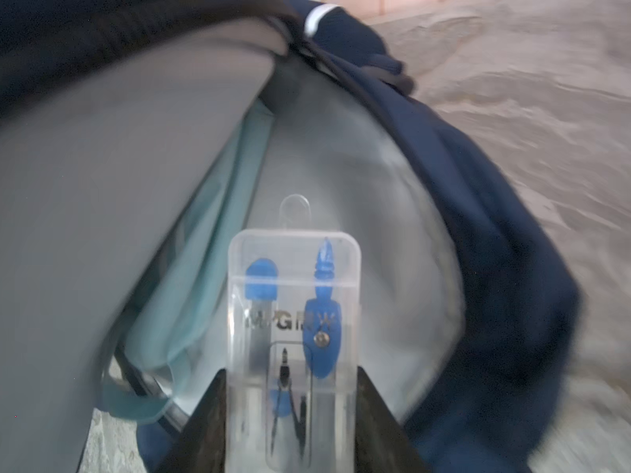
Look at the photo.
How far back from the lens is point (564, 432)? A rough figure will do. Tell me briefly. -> Along the camera's viewing axis, point (564, 432) is 19 centimeters out.
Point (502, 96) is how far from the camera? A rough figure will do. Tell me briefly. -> The camera sees point (502, 96) at a depth of 26 centimeters.
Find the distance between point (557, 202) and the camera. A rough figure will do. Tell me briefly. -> Looking through the camera, point (557, 202) is about 22 centimeters away.
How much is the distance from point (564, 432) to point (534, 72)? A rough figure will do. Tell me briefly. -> A straight line from point (564, 432) to point (534, 72) would be 27 centimeters long.
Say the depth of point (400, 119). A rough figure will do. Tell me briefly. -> Seen from the camera, point (400, 119) lies at a depth of 16 centimeters.
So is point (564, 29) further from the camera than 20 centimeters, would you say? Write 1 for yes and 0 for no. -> 1
